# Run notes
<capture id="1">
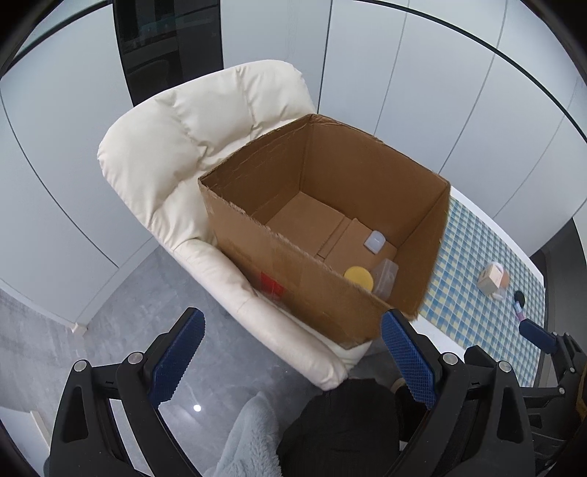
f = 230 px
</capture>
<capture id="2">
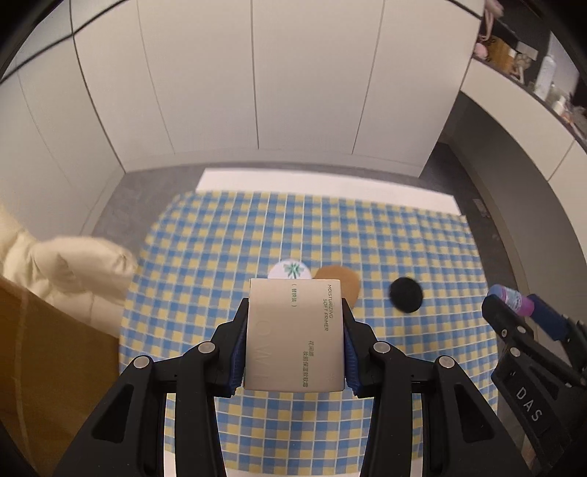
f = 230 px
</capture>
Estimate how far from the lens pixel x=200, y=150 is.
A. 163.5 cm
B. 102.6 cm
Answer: B
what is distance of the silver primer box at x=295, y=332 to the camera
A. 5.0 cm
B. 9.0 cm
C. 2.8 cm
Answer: B
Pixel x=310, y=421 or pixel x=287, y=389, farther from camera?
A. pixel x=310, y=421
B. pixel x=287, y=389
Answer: A
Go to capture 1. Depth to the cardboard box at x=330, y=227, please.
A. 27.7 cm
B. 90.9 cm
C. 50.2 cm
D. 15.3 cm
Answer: C
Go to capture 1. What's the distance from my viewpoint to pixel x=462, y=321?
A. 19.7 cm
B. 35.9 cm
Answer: B
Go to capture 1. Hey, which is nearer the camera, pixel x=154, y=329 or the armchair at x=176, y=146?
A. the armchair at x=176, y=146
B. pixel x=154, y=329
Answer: A
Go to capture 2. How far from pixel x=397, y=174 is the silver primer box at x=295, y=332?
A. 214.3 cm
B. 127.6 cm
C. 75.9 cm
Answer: B
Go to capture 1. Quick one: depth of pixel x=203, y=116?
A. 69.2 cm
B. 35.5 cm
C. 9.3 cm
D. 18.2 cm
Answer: B
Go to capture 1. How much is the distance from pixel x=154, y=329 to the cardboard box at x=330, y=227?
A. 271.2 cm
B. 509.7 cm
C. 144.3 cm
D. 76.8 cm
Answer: D
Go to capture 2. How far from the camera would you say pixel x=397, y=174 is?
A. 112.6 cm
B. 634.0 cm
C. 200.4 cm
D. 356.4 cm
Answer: A
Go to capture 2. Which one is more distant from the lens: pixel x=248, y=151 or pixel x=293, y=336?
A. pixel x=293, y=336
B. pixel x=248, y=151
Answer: B
